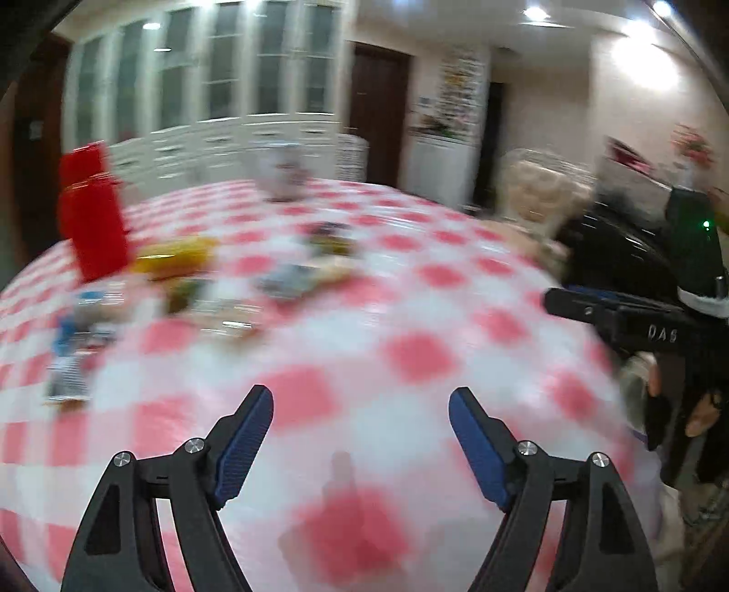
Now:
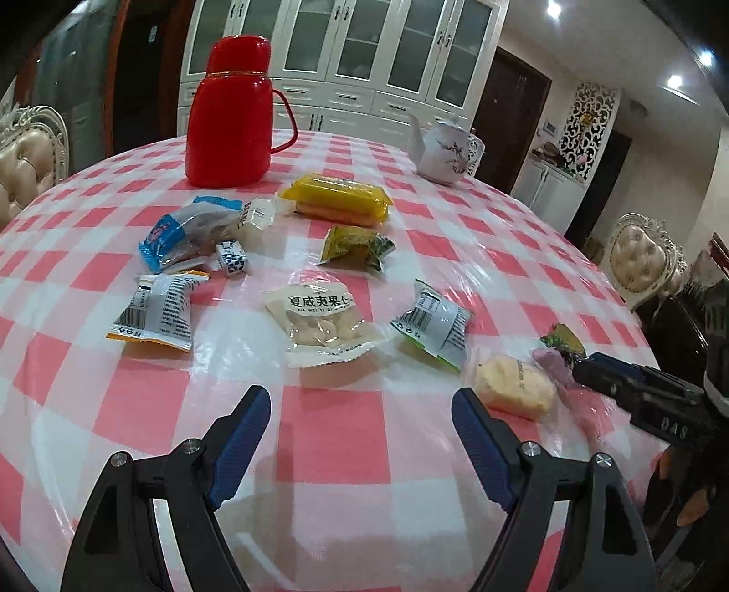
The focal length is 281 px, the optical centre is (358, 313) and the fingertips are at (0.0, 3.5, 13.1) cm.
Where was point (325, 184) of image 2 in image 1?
[161, 251]
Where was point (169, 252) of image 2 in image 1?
[67, 341]
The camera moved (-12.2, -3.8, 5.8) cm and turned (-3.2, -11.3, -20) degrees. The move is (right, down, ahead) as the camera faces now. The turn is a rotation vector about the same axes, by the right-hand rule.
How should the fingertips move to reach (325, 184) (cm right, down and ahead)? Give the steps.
Same point in image 1: (161, 251)
Lens distortion: too large to triangulate
Depth by eye ≈ 29.2 cm
Right of the camera ≈ -3.7 cm
Down from the camera ≈ -14.6 cm
Offset = (right, down, depth) - fingertips = (-3.7, -14.6, 29.2) - (0.0, 3.5, 13.1) = (-3.7, -18.1, 16.1) cm
Between the fingers? no
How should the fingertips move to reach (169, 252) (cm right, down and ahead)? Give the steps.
Same point in image 1: (67, 341)
Lens distortion: too large to triangulate
Depth by eye ≈ 18.2 cm
Right of the camera ≈ -15.1 cm
Down from the camera ≈ -4.8 cm
Offset = (right, down, depth) - fingertips = (-15.1, -4.8, 18.2) - (0.0, 3.5, 13.1) = (-15.1, -8.3, 5.1) cm
Between the fingers? no
